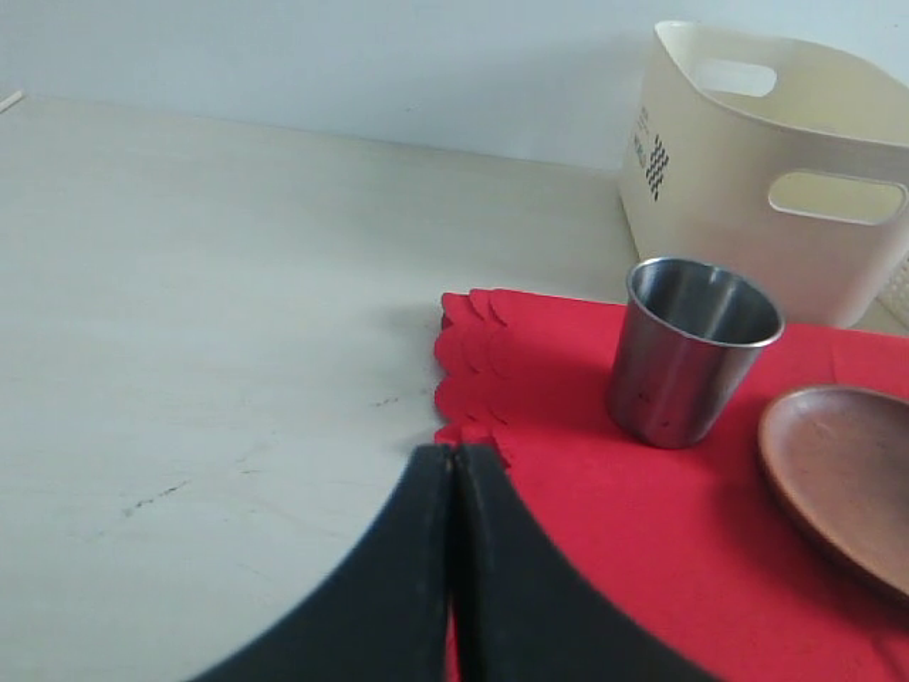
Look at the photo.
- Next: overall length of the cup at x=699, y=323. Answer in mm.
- About 97 millimeters.
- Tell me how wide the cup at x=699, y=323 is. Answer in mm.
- About 64 millimeters.
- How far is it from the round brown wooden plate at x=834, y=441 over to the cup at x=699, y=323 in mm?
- About 96 millimeters.
